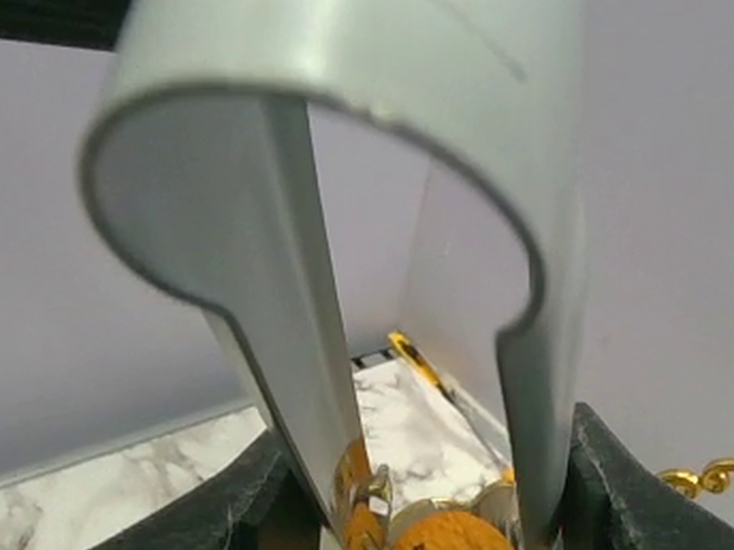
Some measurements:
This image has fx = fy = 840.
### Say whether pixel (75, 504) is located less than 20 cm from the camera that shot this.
No

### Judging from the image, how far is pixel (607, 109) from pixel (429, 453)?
29.1 cm

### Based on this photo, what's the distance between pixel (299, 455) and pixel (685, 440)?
49.3 cm

